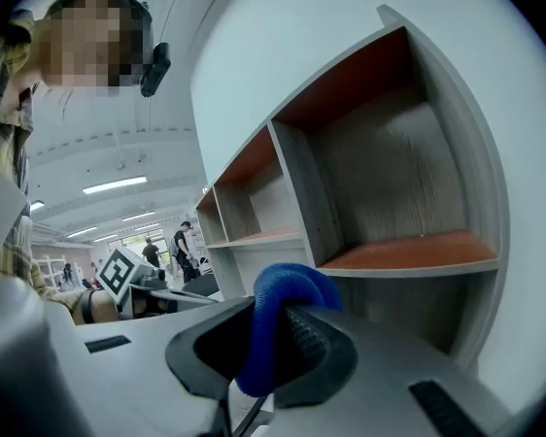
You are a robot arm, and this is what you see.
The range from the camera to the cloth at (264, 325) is 3.3 in.
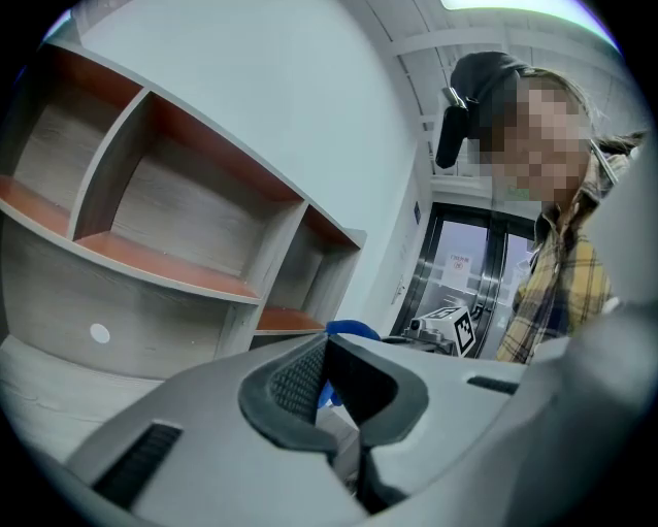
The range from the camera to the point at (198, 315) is 11.5 in.
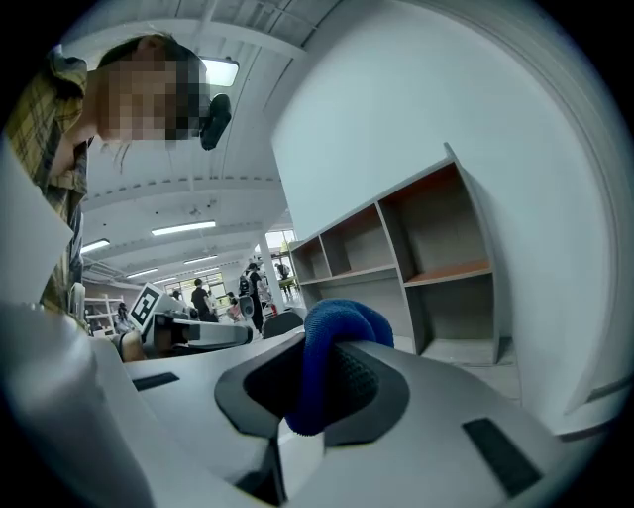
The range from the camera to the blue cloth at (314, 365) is 3.5 in.
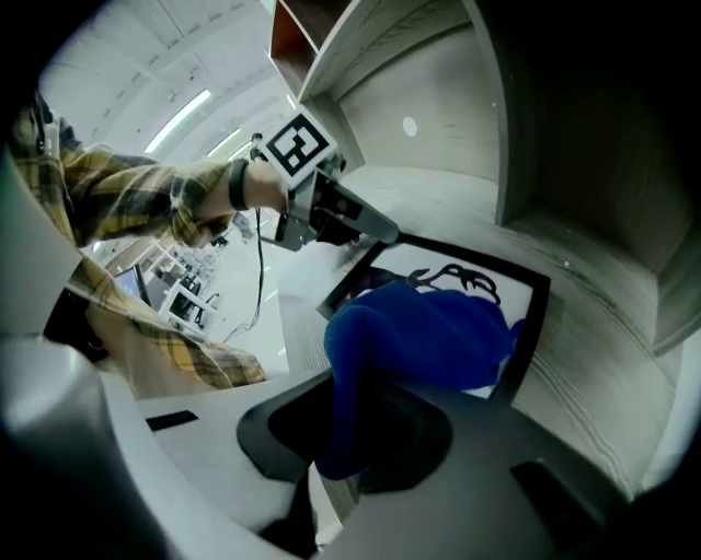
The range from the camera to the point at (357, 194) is 16.6 in.
